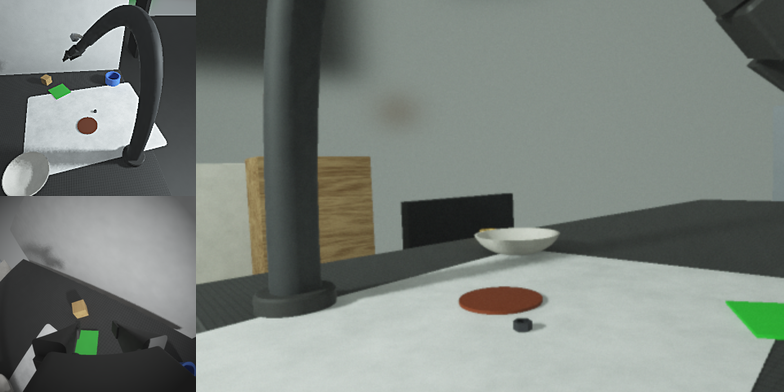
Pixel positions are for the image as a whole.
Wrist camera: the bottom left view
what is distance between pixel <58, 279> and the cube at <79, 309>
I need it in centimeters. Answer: 28.3 cm
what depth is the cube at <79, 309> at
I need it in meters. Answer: 0.301 m
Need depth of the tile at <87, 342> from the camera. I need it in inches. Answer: 10.4 in
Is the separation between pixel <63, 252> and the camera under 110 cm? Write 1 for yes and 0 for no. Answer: 1
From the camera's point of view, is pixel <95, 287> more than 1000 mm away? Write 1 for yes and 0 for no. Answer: 0
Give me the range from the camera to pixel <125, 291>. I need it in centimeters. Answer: 37.0 cm
